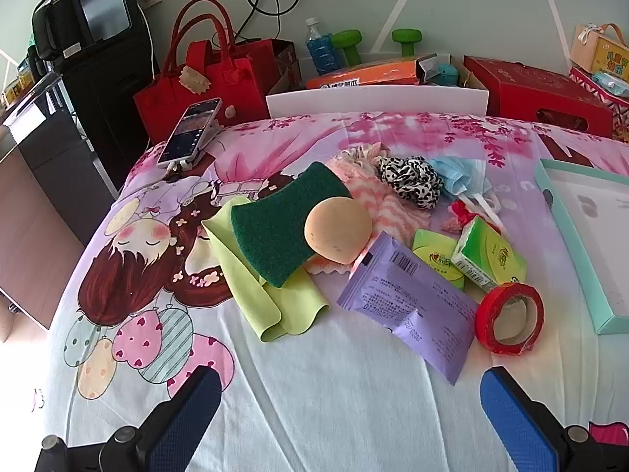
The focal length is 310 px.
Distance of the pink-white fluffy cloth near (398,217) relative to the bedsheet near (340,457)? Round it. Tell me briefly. About 20 centimeters, straight-line.
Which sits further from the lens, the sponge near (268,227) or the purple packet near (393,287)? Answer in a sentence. The sponge is deeper.
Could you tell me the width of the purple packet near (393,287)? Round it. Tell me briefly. Roughly 5 centimeters.
